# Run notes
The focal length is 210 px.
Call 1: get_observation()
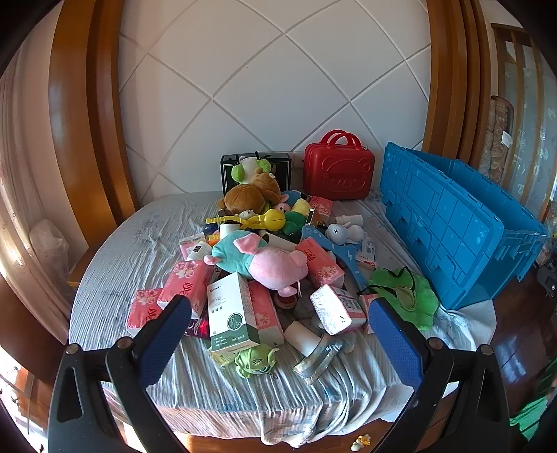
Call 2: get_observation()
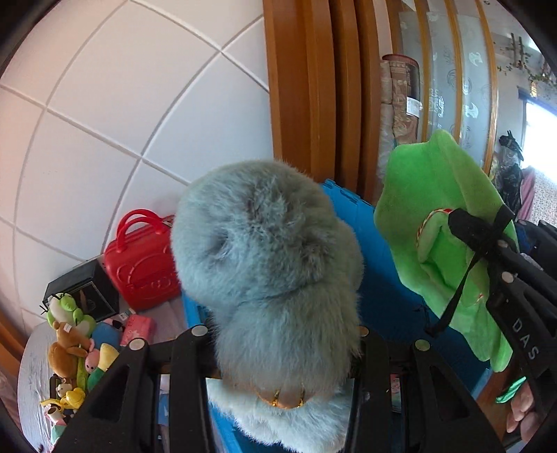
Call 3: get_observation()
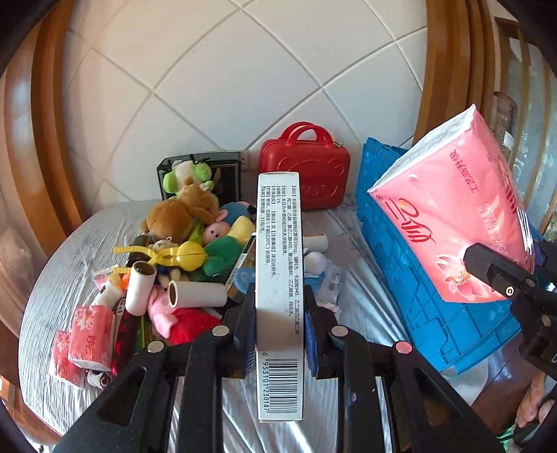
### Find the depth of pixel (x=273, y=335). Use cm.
9.0 centimeters

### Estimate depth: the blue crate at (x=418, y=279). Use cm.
30.5 centimeters

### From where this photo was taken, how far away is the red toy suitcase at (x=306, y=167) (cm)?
61.8 centimeters

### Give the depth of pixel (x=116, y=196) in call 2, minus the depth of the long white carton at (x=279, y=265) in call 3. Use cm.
41.9 centimeters

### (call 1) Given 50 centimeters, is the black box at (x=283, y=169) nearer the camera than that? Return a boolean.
False

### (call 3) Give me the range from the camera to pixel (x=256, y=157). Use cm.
73.3 centimeters

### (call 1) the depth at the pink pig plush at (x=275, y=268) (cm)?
33.8 centimeters

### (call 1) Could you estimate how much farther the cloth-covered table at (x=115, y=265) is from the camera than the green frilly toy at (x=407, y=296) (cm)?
8.0 centimeters

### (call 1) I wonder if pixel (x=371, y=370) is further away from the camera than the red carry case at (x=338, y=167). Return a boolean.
False

